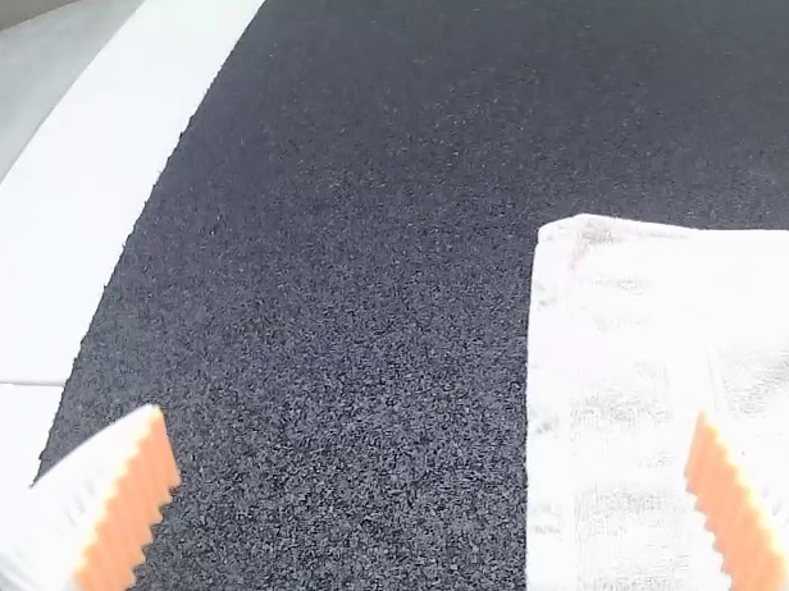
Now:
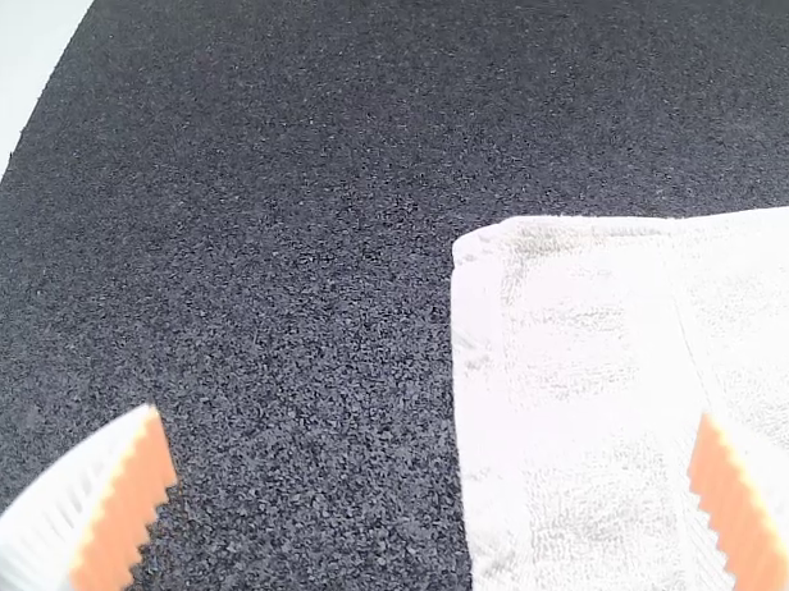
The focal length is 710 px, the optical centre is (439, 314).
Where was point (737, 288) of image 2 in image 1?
[738, 279]
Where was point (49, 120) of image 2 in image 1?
[218, 112]
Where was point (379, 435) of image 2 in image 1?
[474, 342]
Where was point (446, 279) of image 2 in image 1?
[531, 252]
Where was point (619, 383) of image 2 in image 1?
[644, 327]
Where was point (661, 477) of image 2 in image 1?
[668, 390]
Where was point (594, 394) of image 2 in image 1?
[627, 332]
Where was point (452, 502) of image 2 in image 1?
[520, 388]
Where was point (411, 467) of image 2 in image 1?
[494, 364]
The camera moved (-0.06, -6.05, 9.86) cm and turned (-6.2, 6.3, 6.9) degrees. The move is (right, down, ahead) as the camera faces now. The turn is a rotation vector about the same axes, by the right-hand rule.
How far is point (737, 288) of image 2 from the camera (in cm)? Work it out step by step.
Match in image 1: (738, 279)
Lens distortion: too large to triangulate
Depth ≈ 24.4 cm
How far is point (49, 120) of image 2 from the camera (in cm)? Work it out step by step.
Match in image 1: (218, 112)
Lens distortion: too large to triangulate
Depth ≈ 35.0 cm
